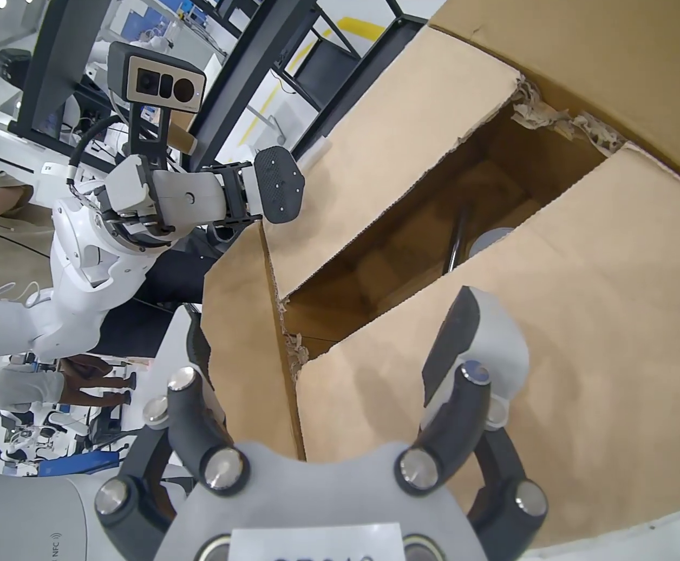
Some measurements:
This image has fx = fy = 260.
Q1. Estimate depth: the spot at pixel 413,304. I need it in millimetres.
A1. The camera is 148 millimetres from the spot at pixel 413,304.

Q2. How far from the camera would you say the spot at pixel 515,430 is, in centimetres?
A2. Looks like 10.8 centimetres.

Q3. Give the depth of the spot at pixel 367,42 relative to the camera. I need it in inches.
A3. Somewhere near 49.5 inches.

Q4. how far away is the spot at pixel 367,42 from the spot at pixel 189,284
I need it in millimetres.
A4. About 1456 millimetres apart.

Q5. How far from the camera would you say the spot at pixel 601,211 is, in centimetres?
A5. Maybe 10.5 centimetres.

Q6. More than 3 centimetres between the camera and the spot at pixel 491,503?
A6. yep

